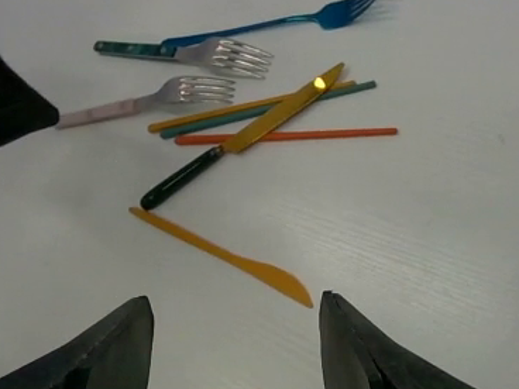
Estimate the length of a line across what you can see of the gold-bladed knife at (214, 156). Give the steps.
True size ≈ 19.1 cm
Opposite edges: (141, 206), (342, 72)
Apparent size = √((342 − 141)² + (206 − 72)²) = 242 px
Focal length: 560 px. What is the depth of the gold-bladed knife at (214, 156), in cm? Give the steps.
Distance = focal length × true size / apparent size = 560 × 19.1 / 242 = 44.2 cm
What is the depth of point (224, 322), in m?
0.399
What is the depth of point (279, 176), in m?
0.408
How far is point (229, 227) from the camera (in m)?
0.419
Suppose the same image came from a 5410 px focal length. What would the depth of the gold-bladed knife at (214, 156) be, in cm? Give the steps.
Distance = focal length × true size / apparent size = 5410 × 19.1 / 242 = 427.0 cm
